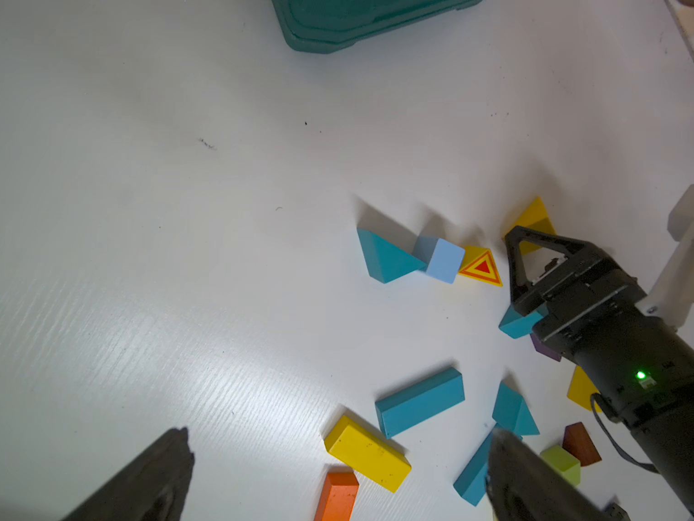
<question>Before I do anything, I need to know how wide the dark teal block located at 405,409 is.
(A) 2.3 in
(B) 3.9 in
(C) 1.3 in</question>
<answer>C</answer>
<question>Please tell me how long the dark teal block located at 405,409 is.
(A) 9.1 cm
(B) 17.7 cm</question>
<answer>A</answer>
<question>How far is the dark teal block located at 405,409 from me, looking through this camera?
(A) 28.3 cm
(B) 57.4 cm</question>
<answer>A</answer>
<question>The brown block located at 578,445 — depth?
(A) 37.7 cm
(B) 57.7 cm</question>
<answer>A</answer>
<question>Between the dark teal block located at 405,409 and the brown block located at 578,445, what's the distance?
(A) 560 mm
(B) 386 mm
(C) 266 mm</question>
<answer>C</answer>
